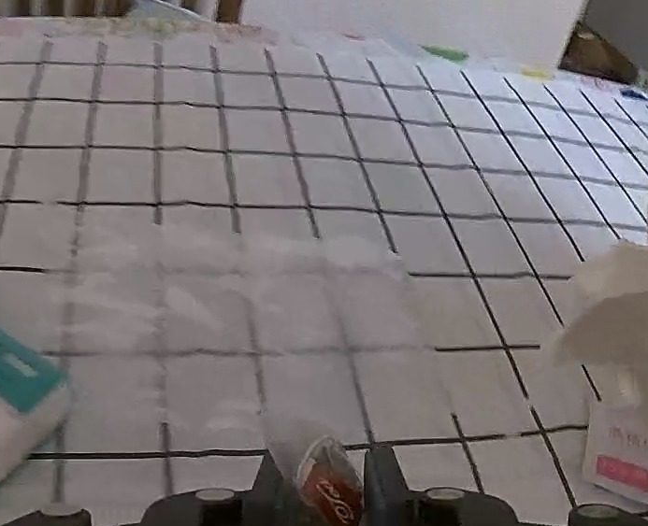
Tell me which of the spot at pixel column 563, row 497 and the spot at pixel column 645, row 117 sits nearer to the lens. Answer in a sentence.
Pretty sure it's the spot at pixel column 563, row 497.
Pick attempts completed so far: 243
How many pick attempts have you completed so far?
I have completed 243 pick attempts so far.
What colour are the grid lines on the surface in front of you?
Black
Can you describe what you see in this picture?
I see a white surface with a black grid pattern, a clear plastic bag lying on it, a small red item in a clear wrapper between my gripper's fingers, a teal and white packet on the left, and a crumpled pale item and a white and pink packet on the right.
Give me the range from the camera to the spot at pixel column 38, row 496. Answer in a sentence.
The camera is 211 mm from the spot at pixel column 38, row 496.
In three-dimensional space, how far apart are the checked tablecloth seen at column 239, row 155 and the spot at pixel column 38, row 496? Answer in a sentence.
I'd say 222 mm.
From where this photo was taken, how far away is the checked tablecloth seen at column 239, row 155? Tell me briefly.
Approximately 380 mm.
